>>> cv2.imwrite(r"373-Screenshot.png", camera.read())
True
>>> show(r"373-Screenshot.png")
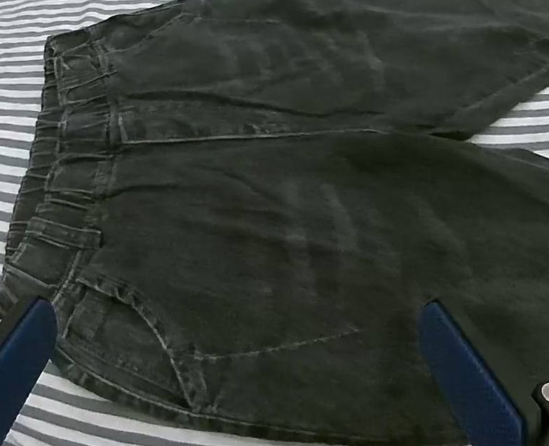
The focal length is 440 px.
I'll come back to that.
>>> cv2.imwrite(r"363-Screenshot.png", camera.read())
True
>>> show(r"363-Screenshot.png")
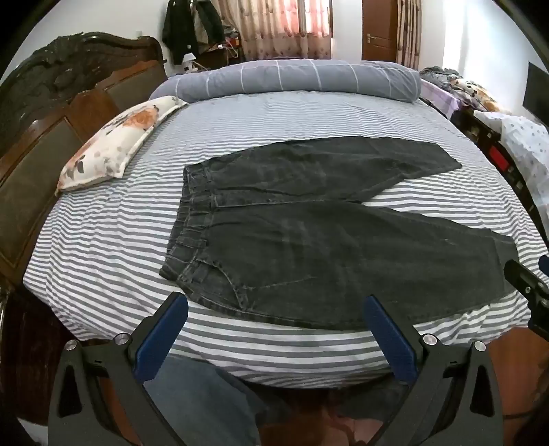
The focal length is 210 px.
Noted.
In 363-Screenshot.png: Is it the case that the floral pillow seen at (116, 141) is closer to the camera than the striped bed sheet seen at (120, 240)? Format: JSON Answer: {"estimate": false}
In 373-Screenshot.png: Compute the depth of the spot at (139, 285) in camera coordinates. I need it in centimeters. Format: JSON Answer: {"estimate_cm": 27.2}
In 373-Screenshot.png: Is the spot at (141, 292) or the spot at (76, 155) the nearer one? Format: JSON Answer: {"estimate": "spot at (141, 292)"}
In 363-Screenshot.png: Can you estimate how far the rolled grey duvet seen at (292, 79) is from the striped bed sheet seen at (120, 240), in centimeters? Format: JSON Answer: {"estimate_cm": 100.0}
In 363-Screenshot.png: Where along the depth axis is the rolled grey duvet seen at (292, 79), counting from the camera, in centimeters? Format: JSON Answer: {"estimate_cm": 84.9}
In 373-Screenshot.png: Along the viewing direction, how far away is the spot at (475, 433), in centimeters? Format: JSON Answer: {"estimate_cm": 8.3}
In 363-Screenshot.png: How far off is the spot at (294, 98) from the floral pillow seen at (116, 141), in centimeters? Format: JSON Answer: {"estimate_cm": 74.1}
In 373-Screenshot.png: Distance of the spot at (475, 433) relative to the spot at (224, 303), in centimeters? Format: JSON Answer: {"estimate_cm": 20.2}
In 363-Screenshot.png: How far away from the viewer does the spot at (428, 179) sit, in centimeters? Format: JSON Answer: {"estimate_cm": 43.5}
